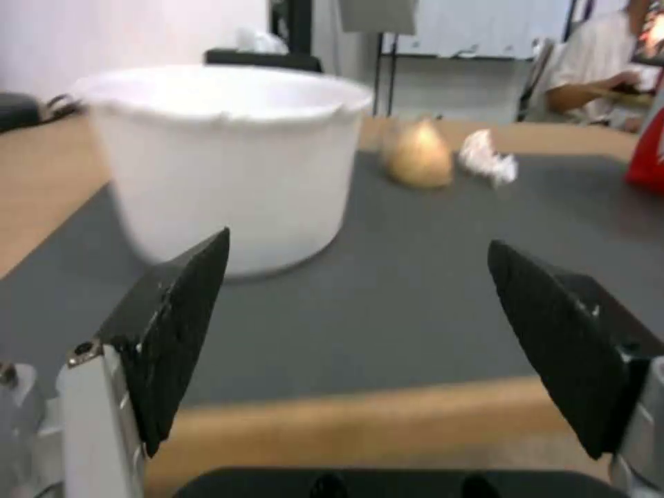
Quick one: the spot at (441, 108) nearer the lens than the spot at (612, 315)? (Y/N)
N
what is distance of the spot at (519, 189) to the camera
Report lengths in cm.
43.4
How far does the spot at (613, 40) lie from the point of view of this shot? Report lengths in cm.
161.8
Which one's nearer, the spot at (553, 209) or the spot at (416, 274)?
spot at (416, 274)
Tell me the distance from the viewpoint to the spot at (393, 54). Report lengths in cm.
239.5
